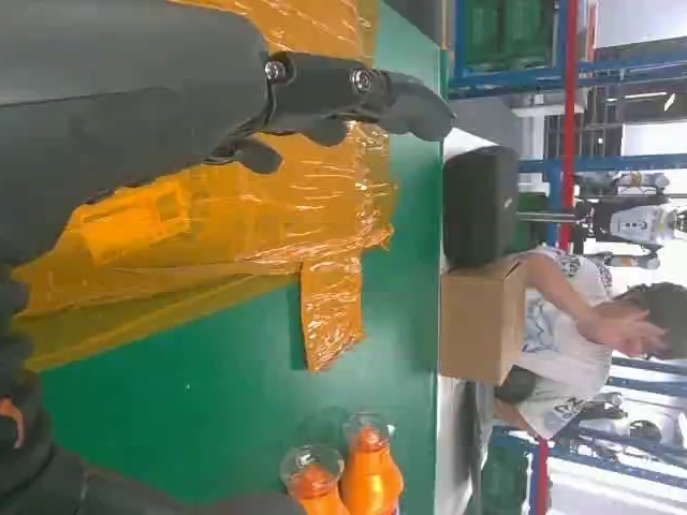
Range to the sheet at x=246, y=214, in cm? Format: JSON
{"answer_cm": 39.8}

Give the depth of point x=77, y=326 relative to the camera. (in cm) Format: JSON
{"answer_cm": 28.2}

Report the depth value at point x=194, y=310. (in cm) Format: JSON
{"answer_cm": 36.1}

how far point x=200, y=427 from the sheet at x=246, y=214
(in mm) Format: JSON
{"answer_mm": 181}

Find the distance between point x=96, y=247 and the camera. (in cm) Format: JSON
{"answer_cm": 27.7}

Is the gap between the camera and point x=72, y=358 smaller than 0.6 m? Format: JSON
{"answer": true}

